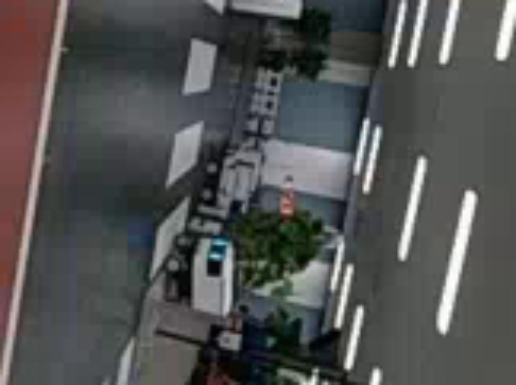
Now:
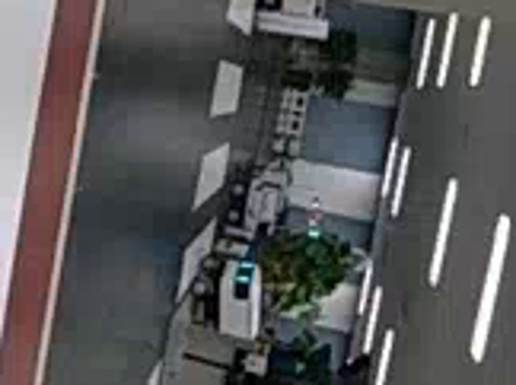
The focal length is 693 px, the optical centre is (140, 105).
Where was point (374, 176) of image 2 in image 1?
[346, 155]
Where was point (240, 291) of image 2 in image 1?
[213, 268]
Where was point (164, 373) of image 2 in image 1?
[137, 350]
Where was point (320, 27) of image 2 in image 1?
[293, 6]
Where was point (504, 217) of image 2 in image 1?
[470, 193]
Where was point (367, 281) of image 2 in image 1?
[339, 258]
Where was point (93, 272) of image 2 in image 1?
[64, 247]
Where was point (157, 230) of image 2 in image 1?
[130, 209]
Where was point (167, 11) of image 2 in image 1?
out of view
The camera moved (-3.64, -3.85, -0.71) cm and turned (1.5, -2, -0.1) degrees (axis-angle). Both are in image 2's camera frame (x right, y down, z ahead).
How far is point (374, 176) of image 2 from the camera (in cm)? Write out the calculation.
Match in image 1: (346, 155)
Lens distortion: small
Corrected for the turn = (346, 155) rotated by (-1.5, 2, 0.1) degrees = (373, 174)
Parallax in y = 174 - 176 = -2 px, too small to triangulate
Depth by eye ≈ 1342.4 cm
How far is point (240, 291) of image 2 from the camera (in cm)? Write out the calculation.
Match in image 1: (213, 268)
Lens distortion: small
Corrected for the turn = (213, 268) rotated by (-1.5, 2, 0.1) degrees = (238, 288)
Parallax in y = 288 - 291 = -3 px, too small to triangulate
Depth by eye ≈ 731.6 cm
